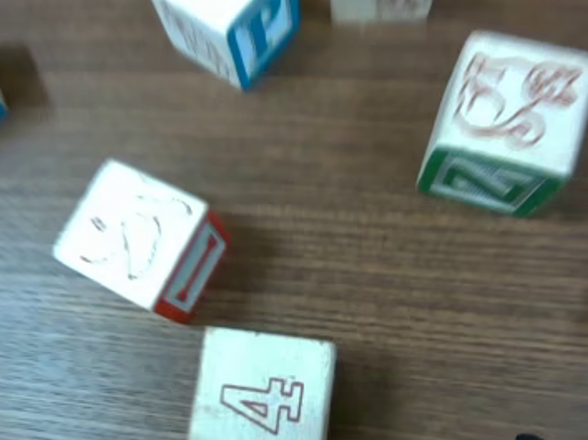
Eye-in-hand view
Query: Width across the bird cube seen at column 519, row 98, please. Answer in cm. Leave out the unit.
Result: 3.1
